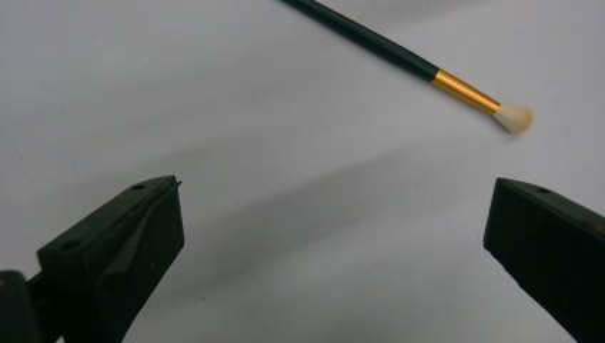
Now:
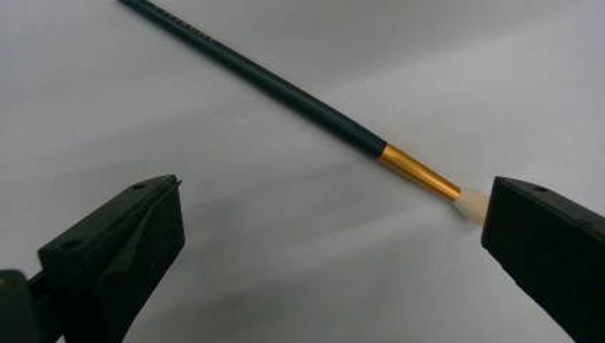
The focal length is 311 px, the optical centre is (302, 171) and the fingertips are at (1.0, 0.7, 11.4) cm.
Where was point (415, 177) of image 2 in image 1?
[463, 95]
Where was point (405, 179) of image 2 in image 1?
[453, 96]
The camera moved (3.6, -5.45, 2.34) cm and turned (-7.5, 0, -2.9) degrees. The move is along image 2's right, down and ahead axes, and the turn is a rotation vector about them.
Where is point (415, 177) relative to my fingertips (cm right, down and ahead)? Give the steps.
Match in image 1: (463, 95)
Lens distortion: small
Without the rotation = (463, 95) rotated by (7.5, 0, 2.9) degrees = (474, 59)
Disparity in y = 59 - 177 = -118 px
Pixels from centre = 59 - 171 = -112 px
Depth = (focal length * move down - pixels from centre * move ahead) / disparity = (311 * (-5.45) - (-112) * 2.34) / (-118) = (-1694.95 - (-262.08)) / (-118) = -1432.87 / (-118) = 12.1 cm
Right of the camera = (x - centre x) * depth / focal length = (415 - 302) * 12.1 / 311 = 4.4 cm
Down from the camera = (y - centre y) * depth / focal length = (177 - 171) * 12.1 / 311 = 0.2 cm
From the fingertips = (right, down, depth) - fingertips = (4.4, 0.2, 12.1) - (1.0, 0.7, 11.4) = (3.4, -0.5, 0.7) cm
Between the fingers? maybe
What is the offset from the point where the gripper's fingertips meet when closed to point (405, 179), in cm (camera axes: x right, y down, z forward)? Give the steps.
Match in image 1: (453, 96)
Lens distortion: small
Without the rotation = (453, 96) rotated by (7.5, 0, 2.9) degrees = (464, 59)
Disparity in y = 59 - 179 = -120 px
Pixels from centre = 59 - 171 = -112 px
Depth = (focal length * move down - pixels from centre * move ahead) / disparity = (311 * (-5.45) - (-112) * 2.34) / (-120) = (-1694.95 - (-262.08)) / (-120) = -1432.87 / (-120) = 11.9 cm
Right of the camera = (x - centre x) * depth / focal length = (405 - 302) * 11.9 / 311 = 3.9 cm
Down from the camera = (y - centre y) * depth / focal length = (179 - 171) * 11.9 / 311 = 0.3 cm
From the fingertips = (right, down, depth) - fingertips = (3.9, 0.3, 11.9) - (1.0, 0.7, 11.4) = (2.9, -0.4, 0.5) cm
Between the fingers? maybe
